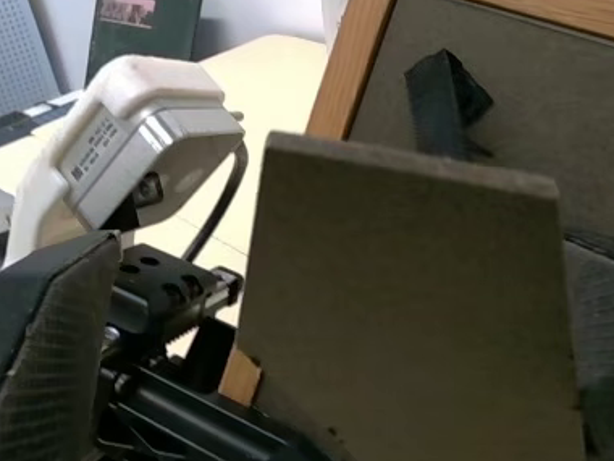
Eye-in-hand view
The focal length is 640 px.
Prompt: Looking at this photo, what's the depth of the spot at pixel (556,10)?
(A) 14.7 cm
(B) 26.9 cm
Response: A

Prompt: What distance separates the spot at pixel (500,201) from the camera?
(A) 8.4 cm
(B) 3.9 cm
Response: A

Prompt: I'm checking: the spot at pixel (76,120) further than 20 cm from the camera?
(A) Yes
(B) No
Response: B

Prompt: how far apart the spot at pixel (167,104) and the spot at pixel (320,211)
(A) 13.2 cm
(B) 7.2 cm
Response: B

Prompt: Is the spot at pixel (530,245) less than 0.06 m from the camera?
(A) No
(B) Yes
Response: A

